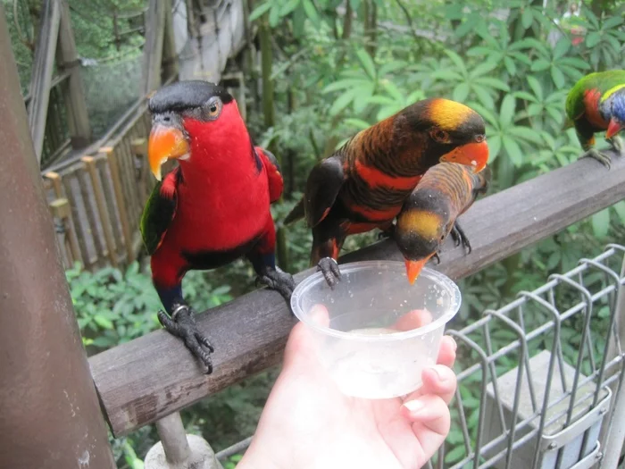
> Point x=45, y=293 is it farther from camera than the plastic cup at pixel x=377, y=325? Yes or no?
no
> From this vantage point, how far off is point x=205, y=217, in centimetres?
57.0 centimetres
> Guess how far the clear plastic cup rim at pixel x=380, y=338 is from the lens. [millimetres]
503 millimetres
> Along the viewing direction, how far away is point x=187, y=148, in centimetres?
53.4 centimetres
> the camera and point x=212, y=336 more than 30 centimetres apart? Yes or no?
yes
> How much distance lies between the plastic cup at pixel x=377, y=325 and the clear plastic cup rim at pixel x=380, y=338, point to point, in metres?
0.077 metres
